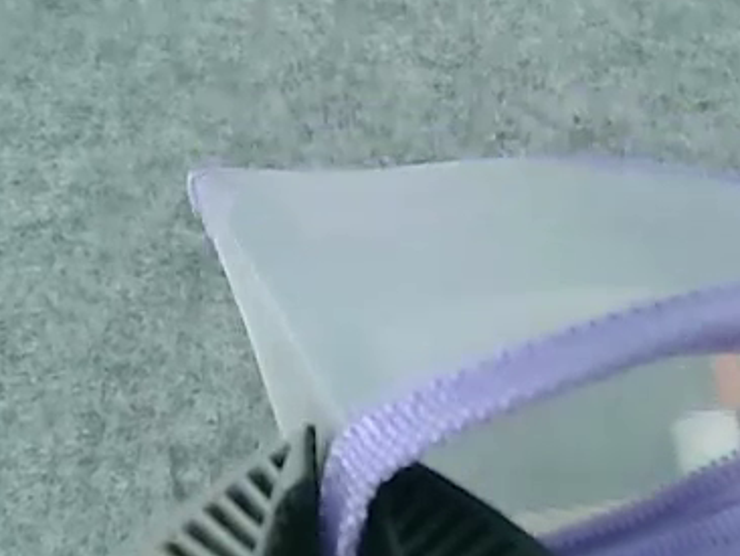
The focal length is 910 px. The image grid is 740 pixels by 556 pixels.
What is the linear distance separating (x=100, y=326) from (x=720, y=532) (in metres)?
0.214

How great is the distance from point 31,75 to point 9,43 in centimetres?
1.7

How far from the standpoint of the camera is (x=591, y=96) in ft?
1.119

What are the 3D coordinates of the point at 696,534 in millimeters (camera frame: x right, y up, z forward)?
(45, -35, 124)

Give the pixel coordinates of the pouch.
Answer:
(559,275)

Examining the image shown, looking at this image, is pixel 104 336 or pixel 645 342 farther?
pixel 104 336

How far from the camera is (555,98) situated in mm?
340

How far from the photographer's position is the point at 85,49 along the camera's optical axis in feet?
1.098

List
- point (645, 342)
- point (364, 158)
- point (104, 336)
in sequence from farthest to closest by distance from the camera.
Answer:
point (364, 158) > point (104, 336) > point (645, 342)

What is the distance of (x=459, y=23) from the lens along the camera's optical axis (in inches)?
13.85

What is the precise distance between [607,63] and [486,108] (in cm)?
5.3

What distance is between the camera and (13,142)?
317 mm

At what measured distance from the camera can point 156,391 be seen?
0.924 ft

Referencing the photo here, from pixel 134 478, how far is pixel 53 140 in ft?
0.403

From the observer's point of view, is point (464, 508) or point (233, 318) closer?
point (464, 508)

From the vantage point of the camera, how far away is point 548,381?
109 mm

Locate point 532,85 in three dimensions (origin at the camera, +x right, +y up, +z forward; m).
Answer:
(0.061, 0.071, 0.341)

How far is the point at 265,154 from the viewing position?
32.1cm
